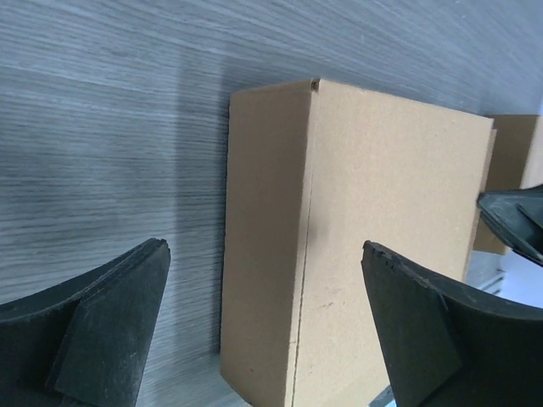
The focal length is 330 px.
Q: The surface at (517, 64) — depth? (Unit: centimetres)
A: around 49.2 centimetres
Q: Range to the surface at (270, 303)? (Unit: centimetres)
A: around 17.7 centimetres
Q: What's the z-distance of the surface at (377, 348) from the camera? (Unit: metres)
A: around 0.244 metres
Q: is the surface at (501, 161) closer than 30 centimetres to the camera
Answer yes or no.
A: no
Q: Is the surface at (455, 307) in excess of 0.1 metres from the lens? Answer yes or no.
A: no
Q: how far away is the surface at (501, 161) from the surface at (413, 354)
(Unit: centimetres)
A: around 43.4 centimetres
